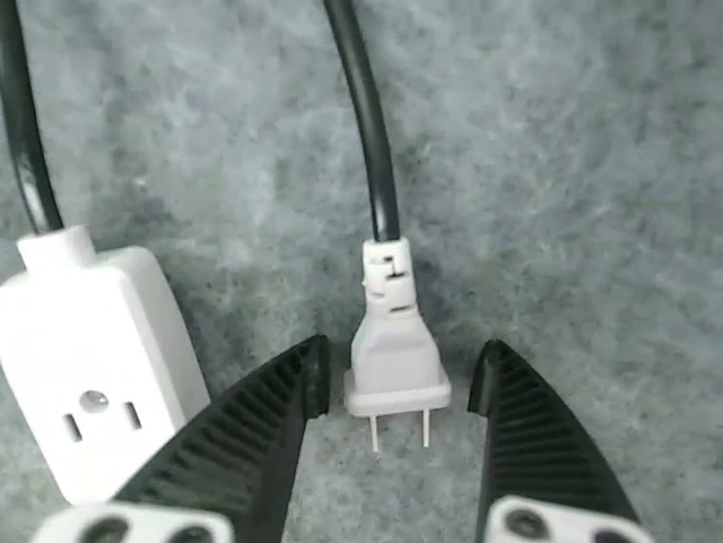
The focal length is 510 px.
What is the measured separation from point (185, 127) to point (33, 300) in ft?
0.149

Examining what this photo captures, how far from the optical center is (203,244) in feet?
0.379

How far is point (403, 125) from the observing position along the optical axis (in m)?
0.112

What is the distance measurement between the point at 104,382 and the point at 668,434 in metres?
0.133

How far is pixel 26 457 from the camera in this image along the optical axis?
0.125 meters

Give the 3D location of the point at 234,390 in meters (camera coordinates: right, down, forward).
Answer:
(-0.028, 0.024, 0.103)

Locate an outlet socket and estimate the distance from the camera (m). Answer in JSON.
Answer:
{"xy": [96, 362], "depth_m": 0.098}

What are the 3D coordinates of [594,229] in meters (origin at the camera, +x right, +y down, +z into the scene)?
(0.052, -0.010, 0.119)

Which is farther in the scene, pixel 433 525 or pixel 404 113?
pixel 433 525

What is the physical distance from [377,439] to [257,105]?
85mm

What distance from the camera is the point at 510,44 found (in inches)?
4.30

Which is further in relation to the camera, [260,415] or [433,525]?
[433,525]

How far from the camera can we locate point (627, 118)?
11.4cm

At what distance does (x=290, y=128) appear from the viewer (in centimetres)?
11.1

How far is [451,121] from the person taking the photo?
112mm

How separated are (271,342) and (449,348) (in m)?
0.043

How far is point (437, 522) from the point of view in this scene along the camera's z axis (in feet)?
0.442
